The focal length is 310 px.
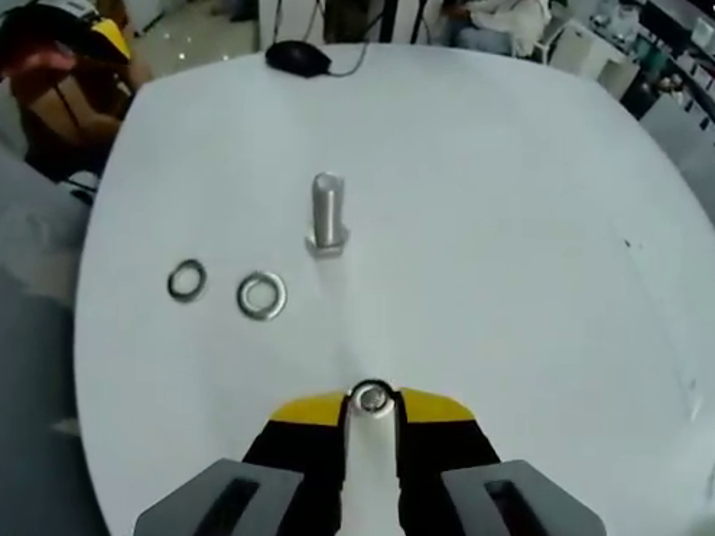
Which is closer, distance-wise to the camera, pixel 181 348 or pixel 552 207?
pixel 181 348

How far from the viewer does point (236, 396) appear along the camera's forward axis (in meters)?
0.176

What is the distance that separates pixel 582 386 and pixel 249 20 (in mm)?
3807

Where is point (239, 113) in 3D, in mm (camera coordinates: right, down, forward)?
(-141, -182, 312)

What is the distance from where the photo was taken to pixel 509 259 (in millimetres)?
243

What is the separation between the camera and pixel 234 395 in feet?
0.577

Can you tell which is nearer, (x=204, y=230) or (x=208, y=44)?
(x=204, y=230)

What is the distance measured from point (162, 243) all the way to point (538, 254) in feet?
1.093

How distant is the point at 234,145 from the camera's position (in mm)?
283

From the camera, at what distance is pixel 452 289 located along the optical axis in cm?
22.5

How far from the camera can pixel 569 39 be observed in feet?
5.238

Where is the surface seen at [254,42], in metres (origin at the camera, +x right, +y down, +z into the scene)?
(-0.915, -1.976, 2.060)

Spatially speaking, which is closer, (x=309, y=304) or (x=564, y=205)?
(x=309, y=304)

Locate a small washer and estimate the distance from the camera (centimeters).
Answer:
(371, 400), 13.0 centimeters

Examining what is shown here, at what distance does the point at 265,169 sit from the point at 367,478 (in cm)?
26.5

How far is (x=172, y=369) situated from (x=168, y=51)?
11.169 feet

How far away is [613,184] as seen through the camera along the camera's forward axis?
32.8cm

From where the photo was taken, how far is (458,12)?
4.015 feet
